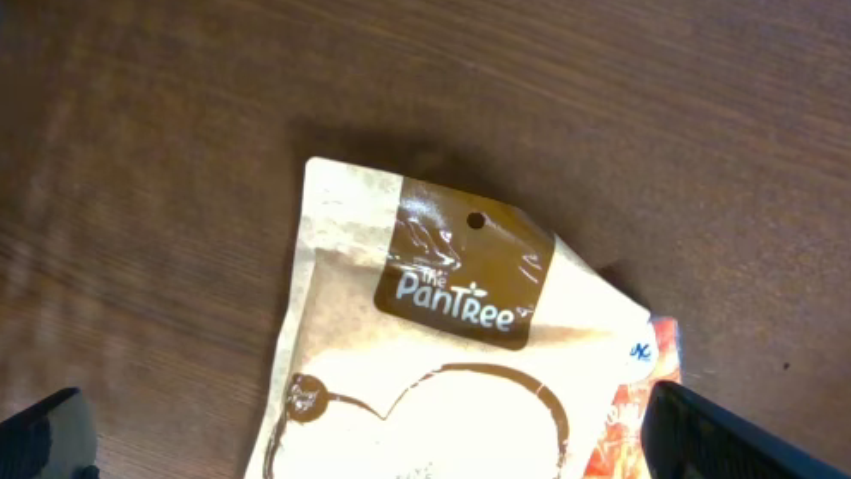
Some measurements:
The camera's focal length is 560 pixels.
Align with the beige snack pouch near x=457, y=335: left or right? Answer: right
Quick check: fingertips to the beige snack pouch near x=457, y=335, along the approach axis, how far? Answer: 127 millimeters
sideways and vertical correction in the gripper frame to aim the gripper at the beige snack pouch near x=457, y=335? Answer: right 38 millimeters, down 82 millimeters
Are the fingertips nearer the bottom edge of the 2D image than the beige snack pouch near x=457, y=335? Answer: yes
